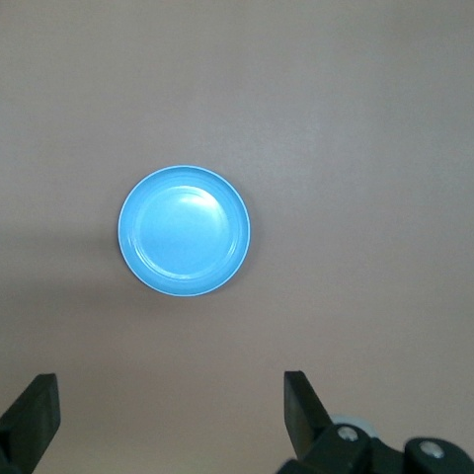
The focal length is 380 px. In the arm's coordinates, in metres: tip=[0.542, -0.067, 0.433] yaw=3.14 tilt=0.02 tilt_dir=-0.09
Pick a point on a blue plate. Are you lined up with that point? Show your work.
Blue plate: pixel (183, 230)
Going straight down, the gripper lands at: (194, 245)
Offset right in the image ≈ -0.016 m
Offset up in the image ≈ 0.024 m
Image right, in the arm's axes = (cos(yaw), sin(yaw)) = (cos(3.14), sin(3.14)) = (-1.000, 0.002)
Image up, in the arm's axes = (-sin(yaw), cos(yaw)) = (-0.002, -1.000)
Move = offset right × image right + offset up × image up = -0.016 × (-1.000, 0.002) + 0.024 × (-0.002, -1.000) = (0.016, -0.024) m
New position = tip + move = (0.542, -0.067) + (0.016, -0.024) = (0.558, -0.091) m
Length of the move = √(0.016² + (-0.024)²) = 0.029 m
Lined up (within 0.02 m)? 0.029 ≥ 0.02, so no
